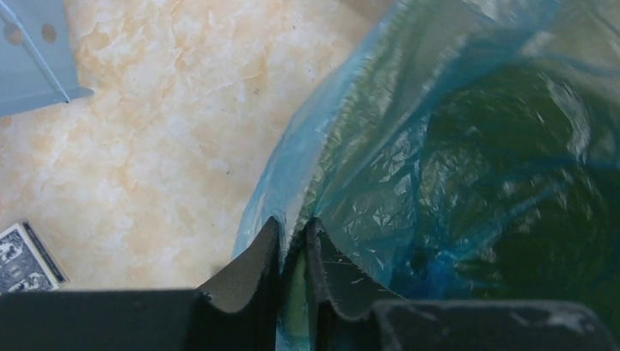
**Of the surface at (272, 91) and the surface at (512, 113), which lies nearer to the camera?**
the surface at (512, 113)

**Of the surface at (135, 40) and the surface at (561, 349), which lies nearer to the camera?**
the surface at (561, 349)

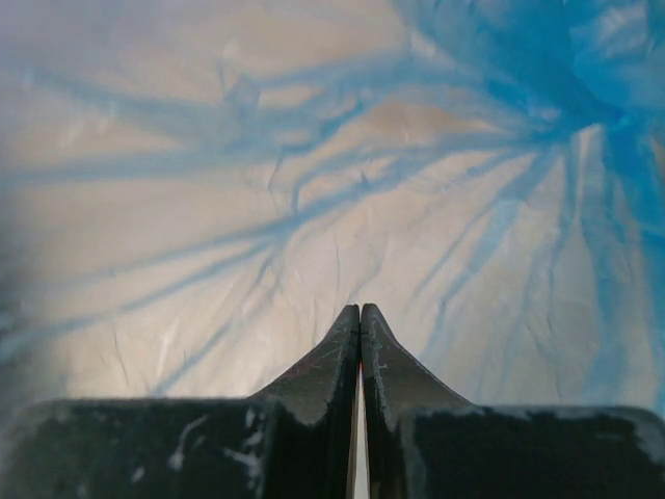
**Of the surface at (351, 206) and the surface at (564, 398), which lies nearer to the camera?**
the surface at (564, 398)

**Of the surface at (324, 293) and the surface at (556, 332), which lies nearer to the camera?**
the surface at (556, 332)

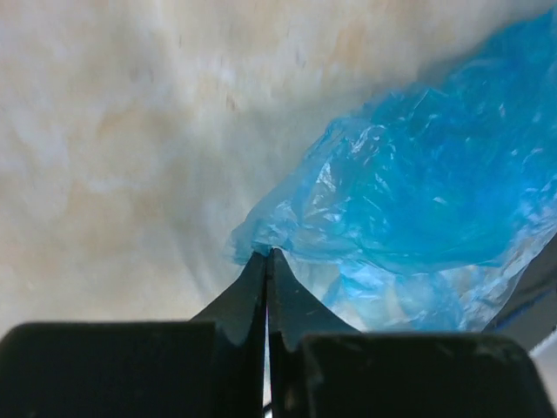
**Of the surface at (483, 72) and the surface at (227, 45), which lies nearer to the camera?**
the surface at (227, 45)

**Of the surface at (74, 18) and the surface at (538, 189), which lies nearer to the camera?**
the surface at (74, 18)

